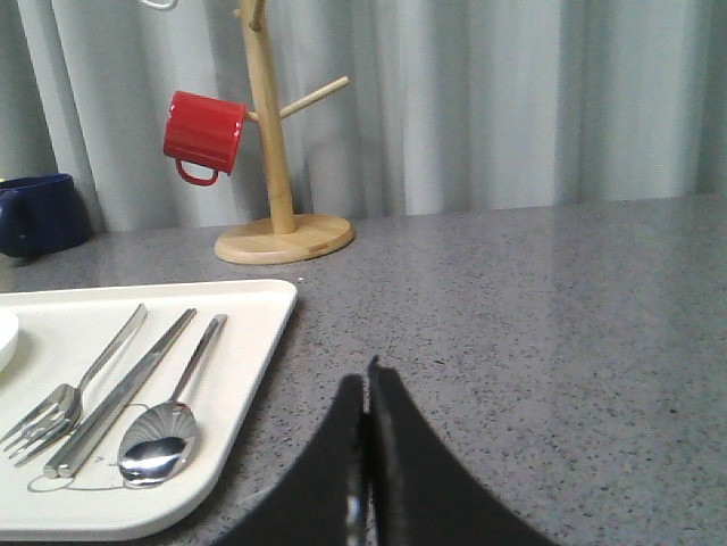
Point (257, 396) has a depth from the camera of 330 mm.
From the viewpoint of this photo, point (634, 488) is 238 mm away.
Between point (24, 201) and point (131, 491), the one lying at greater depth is point (24, 201).
